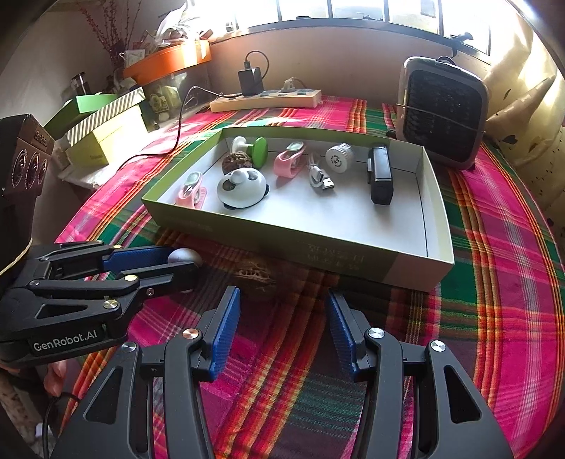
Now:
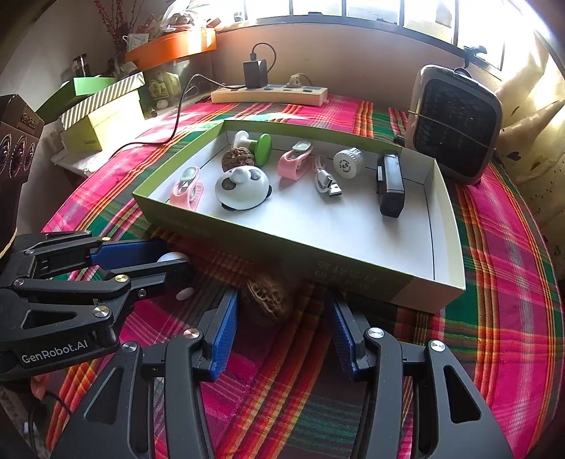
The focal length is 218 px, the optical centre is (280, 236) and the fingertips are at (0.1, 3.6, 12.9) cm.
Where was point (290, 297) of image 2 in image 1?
[287, 282]
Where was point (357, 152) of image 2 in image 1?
[347, 147]
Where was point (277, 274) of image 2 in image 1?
[274, 261]
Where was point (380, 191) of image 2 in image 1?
[370, 181]
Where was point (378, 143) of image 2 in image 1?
[368, 137]
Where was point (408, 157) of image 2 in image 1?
[397, 148]
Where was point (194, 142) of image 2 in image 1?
[195, 150]
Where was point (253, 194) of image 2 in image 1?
[252, 193]
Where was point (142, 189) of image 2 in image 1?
[150, 195]
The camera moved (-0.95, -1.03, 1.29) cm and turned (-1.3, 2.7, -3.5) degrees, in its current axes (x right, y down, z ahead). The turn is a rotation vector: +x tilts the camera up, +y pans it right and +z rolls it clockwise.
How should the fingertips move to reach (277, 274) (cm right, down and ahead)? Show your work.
In image 1: (274, 261)
Lens distortion: small
Without the rotation = (274, 261) rotated by (1.3, -2.7, 3.5) degrees = (262, 255)
Disparity in y = 255 - 274 = -19 px
Pixels from centre = 255 - 236 = 19 px
Depth = (focal length × move down - pixels from centre × move ahead) / disparity = (218 × (-1.03) - 19 × 1.29) / (-19) = (-224.54 - 24.51) / (-19) = -249.05 / (-19) = 13.1 cm
Right of the camera = (x - centre x) × depth / focal length = (277 - 280) × 13.1 / 218 = -0.2 cm
Down from the camera = (y - centre y) × depth / focal length = (274 - 236) × 13.1 / 218 = 2.3 cm
Offset = (right, down, depth) - fingertips = (-0.2, 2.3, 13.1) - (0.1, 3.6, 12.9) = (-0.3, -1.3, 0.2) cm
Would closing now pinch that exact spot? maybe
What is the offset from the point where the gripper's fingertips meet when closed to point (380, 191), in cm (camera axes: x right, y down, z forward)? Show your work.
In image 1: (370, 181)
Lens distortion: small
Without the rotation = (370, 181) rotated by (1.3, -2.7, 3.5) degrees = (362, 182)
Disparity in x = 362 - 380 = -18 px
Pixels from centre = 362 - 280 = 82 px
Depth = (focal length × move right - pixels from centre × move ahead) / disparity = (218 × (-0.95) - 82 × 1.29) / (-18) = (-207.1 - 105.78) / (-18) = -312.88 / (-18) = 17.4 cm
Right of the camera ≈ 8.7 cm
Down from the camera ≈ -4.0 cm
Offset = (right, down, depth) - fingertips = (8.7, -4.0, 17.4) - (0.1, 3.6, 12.9) = (8.6, -7.6, 4.5) cm
Would closing now pinch that exact spot? no
